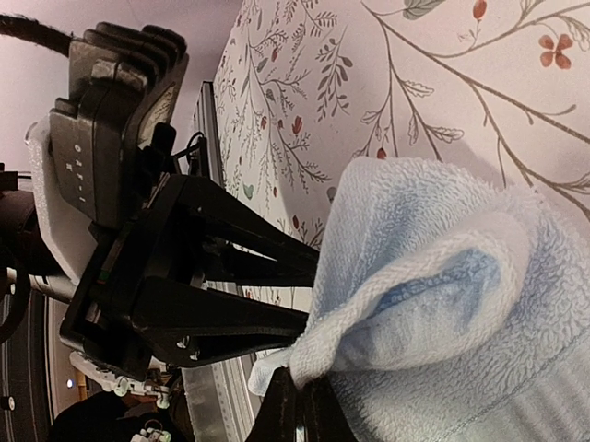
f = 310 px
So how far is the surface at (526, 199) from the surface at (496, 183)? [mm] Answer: Best guess: 13 mm.
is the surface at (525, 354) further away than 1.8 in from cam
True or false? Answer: True.
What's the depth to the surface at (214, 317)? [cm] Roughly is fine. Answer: Looks like 10 cm.
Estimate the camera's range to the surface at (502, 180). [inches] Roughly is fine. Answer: Close to 3 in.
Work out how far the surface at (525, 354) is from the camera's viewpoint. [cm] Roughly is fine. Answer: Estimated at 7 cm.
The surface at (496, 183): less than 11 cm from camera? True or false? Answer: True.
